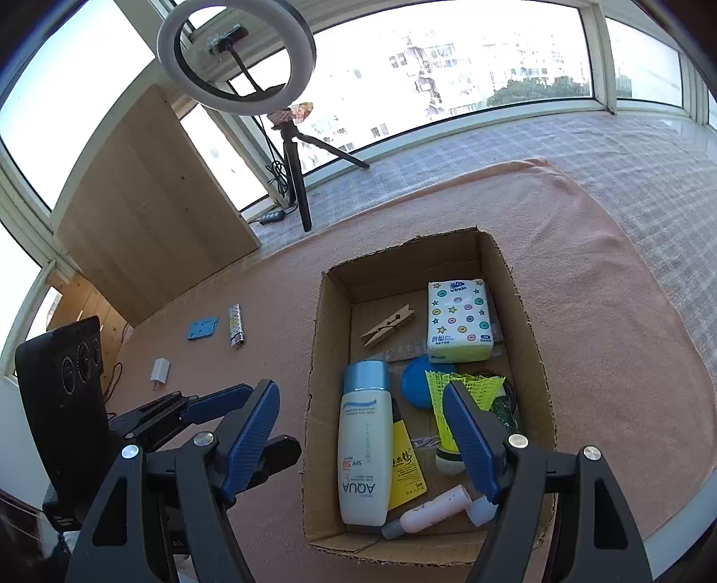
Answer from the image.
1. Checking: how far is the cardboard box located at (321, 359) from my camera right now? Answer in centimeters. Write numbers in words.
Twenty-four centimetres
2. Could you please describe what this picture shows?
Black and blue robotic grippers are positioned around an open cardboard box of assorted small household items, on a pinkish-beige cloth near large windows, with a ring light on a tripod behind.
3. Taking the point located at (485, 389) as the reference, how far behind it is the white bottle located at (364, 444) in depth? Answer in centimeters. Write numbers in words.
Three centimetres
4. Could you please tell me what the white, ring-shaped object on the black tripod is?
A ring light
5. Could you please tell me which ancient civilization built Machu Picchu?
The Inca
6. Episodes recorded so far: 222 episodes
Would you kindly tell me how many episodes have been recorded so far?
222 episodes
